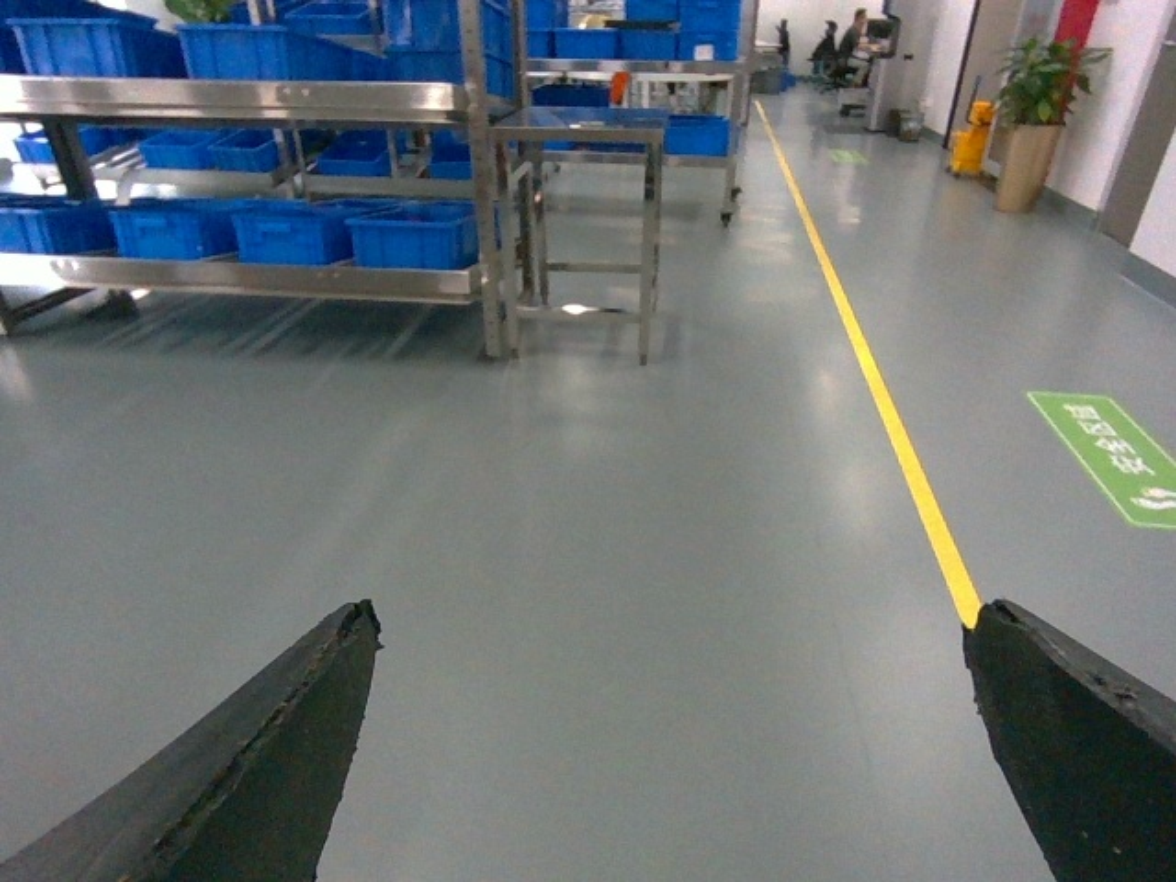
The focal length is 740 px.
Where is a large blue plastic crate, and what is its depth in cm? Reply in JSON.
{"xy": [418, 237], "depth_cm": 234.7}
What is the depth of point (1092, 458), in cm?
211.2
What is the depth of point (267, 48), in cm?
215.3
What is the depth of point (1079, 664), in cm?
8.4
